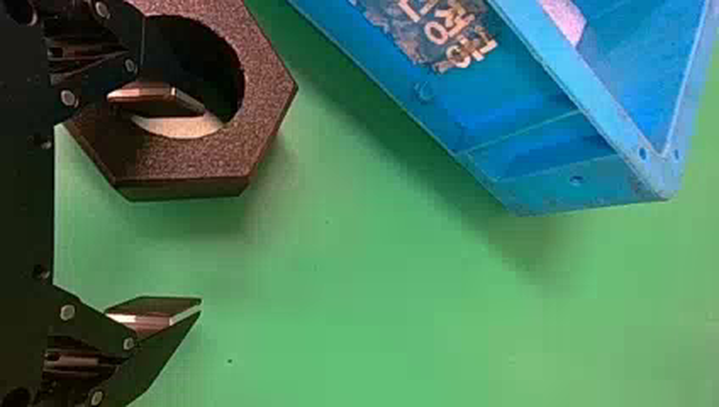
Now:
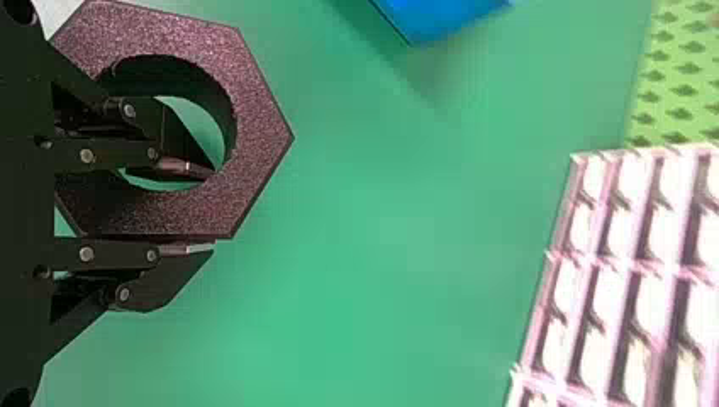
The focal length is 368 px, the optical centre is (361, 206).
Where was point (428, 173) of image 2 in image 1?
[531, 374]
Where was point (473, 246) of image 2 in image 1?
out of view
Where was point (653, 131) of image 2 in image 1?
out of view
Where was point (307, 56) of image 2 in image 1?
[385, 242]
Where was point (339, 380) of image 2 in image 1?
out of view
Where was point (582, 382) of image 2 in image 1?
out of view
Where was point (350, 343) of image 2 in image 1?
out of view
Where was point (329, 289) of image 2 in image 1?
out of view
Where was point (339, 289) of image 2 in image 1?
out of view
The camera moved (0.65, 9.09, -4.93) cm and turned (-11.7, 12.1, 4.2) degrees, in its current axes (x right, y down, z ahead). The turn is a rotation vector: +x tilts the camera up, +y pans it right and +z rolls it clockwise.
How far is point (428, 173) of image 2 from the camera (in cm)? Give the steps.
In image 1: (531, 374)
Lens distortion: small
Without the rotation = (531, 374) rotated by (11.7, -12.1, -4.2) degrees = (444, 273)
Shift in y = 273 − 173 = 100 px
Pixels from centre = 273 − 206 = 67 px
Depth = (focal length × move down − pixels from centre × move ahead) ÷ shift = (368 × 9.09 − 67 × (-4.93)) ÷ 100 = (3345.12 − (-330.31)) ÷ 100 = 3675.43 ÷ 100 = 36.8 cm
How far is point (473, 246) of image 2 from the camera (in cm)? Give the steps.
In image 1: out of view, so can't triangulate
Depth by eye ≈ 41.1 cm
